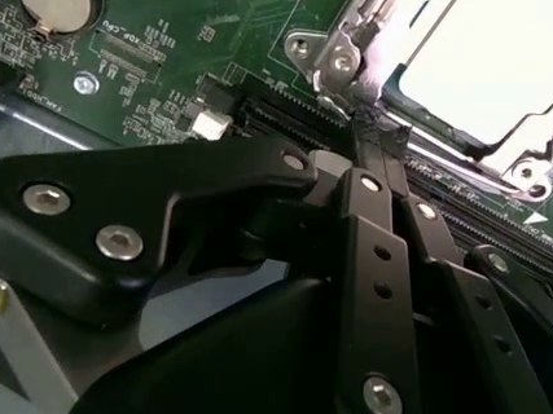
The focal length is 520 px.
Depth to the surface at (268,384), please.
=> 68 millimetres
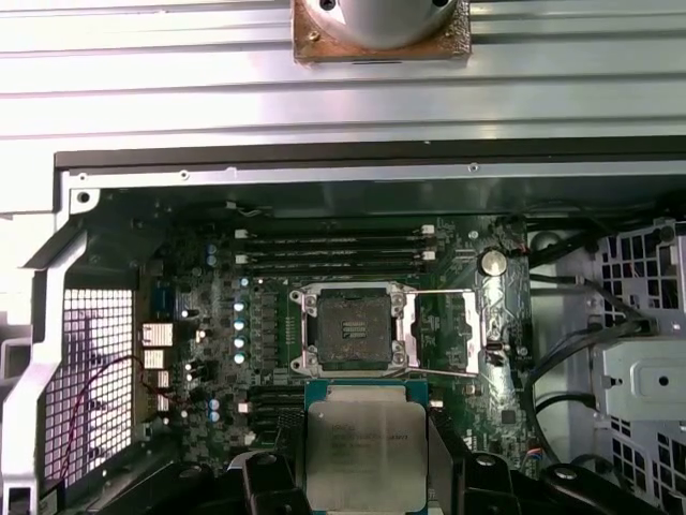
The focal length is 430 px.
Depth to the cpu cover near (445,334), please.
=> 341 millimetres
